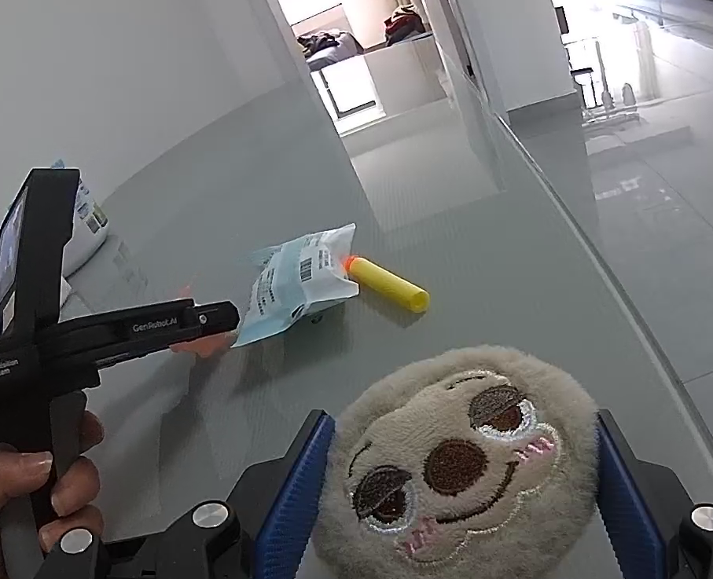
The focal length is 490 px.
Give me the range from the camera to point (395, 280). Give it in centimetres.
26.1

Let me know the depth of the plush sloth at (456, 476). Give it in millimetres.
94

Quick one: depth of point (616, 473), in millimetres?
80

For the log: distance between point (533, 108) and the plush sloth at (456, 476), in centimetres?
245.6

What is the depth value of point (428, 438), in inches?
4.0

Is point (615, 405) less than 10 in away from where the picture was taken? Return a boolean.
true

